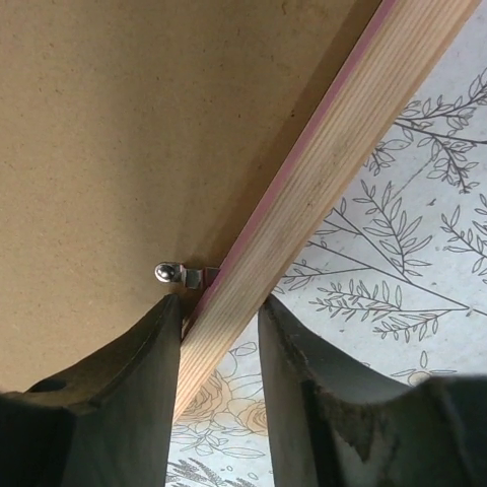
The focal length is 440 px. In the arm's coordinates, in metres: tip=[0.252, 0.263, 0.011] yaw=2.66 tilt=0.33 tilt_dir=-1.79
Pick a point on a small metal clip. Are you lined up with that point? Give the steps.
Small metal clip: at (170, 271)
Going straight down, the gripper lands at: (218, 302)
Gap right in the image ≈ -0.016 m
Gap up in the image ≈ 0.010 m
Image right, in the arm's axes = (cos(yaw), sin(yaw)) = (cos(2.66), sin(2.66)) = (-0.886, 0.463)
Image up, in the arm's axes = (-sin(yaw), cos(yaw)) = (-0.463, -0.886)
Move = gap right * image right + gap up * image up = -0.016 * (-0.886, 0.463) + 0.010 * (-0.463, -0.886) = (0.010, -0.016) m
Target = tip + move = (0.252, 0.263) + (0.010, -0.016) = (0.262, 0.247) m
Distance to move = sqrt(0.010^2 + (-0.016)^2) = 0.019 m
Lined up (within 0.02 m)? 0.019 < 0.02, so yes
